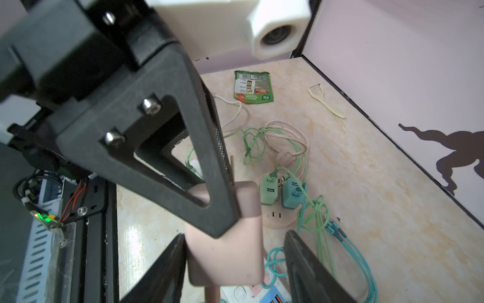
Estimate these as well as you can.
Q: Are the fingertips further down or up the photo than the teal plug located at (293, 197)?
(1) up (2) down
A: 2
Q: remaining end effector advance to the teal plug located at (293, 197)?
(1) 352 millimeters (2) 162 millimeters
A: 2
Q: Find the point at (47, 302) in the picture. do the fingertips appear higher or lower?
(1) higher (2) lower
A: 1
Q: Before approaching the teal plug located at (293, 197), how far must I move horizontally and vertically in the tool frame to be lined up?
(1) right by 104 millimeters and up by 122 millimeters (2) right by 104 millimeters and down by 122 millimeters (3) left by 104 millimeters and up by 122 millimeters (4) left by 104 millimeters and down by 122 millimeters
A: 2
